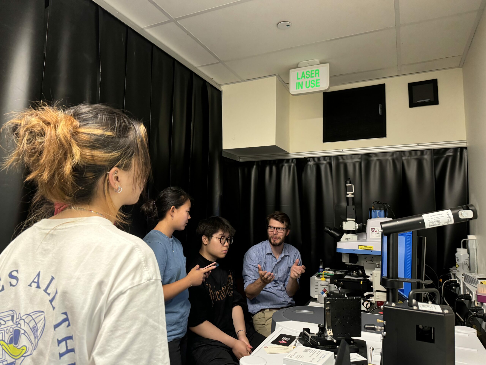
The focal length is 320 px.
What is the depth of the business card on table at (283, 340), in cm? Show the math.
Endpoints: (270, 342), (296, 336)
True size ≈ 11.8 cm
Size in the image = √((296 - 270)² + (342 - 336)²) = 27 px
Distance from the camera = focal length · true size / size in the image = 320 · 11.8 / 27 = 139.9 cm
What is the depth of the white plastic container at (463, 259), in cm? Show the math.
Endpoints: (461, 248), (462, 273)
True size ≈ 18.7 cm
Size in the image = √((462 - 461)² + (273 - 248)²) = 25 px
Distance from the camera = focal length · true size / size in the image = 320 · 18.7 / 25 = 239.4 cm
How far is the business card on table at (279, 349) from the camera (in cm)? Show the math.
Endpoints: (263, 347), (293, 348)
True size ≈ 12.8 cm
Size in the image = √((293 - 263)² + (348 - 347)²) = 30 px
Distance from the camera = focal length · true size / size in the image = 320 · 12.8 / 30 = 136.5 cm
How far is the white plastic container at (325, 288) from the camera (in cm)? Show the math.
Endpoints: (323, 277), (321, 303)
True size ≈ 19.7 cm
Size in the image = √((323 - 321)² + (303 - 277)²) = 26 px
Distance from the camera = focal length · true size / size in the image = 320 · 19.7 / 26 = 242.5 cm
